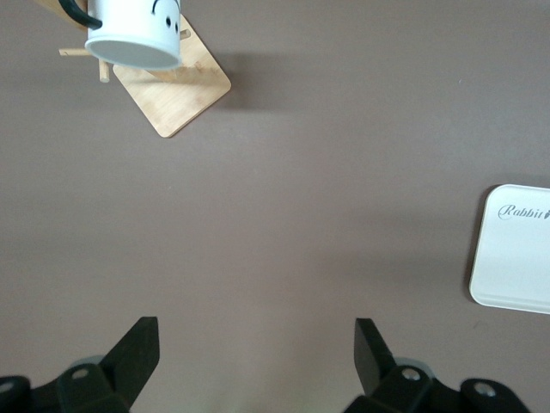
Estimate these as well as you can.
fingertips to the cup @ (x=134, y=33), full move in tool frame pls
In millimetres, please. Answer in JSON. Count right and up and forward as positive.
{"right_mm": -123, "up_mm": 212, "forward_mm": 160}
